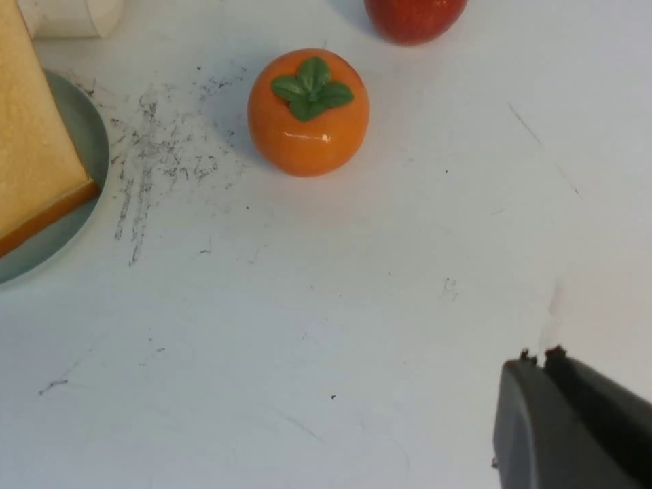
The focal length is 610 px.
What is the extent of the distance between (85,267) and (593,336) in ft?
1.084

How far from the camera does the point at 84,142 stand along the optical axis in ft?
1.418

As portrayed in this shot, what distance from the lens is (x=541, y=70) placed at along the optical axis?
1.661 ft

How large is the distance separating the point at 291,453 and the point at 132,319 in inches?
5.08

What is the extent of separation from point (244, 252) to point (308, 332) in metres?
0.071

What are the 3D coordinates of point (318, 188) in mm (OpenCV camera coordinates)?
(-5, -40, 439)

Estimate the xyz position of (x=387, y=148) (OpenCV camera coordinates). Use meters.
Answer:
(0.045, -0.071, 0.460)

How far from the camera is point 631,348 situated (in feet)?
1.309

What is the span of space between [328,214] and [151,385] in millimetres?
163

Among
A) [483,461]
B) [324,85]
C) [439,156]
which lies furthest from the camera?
[439,156]

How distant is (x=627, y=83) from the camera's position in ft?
1.659

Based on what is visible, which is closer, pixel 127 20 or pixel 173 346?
pixel 173 346

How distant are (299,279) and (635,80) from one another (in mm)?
322

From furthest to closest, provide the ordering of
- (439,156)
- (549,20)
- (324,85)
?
(549,20) > (439,156) > (324,85)

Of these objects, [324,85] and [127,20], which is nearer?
[324,85]

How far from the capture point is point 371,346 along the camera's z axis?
38.7 centimetres

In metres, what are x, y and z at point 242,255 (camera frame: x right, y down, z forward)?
(-0.056, 0.007, 0.410)

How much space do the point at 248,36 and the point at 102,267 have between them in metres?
0.228

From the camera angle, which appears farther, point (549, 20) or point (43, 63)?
point (549, 20)

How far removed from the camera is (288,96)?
0.402m

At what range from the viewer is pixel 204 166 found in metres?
0.441

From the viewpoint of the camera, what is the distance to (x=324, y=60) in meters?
0.413

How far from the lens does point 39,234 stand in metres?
0.400
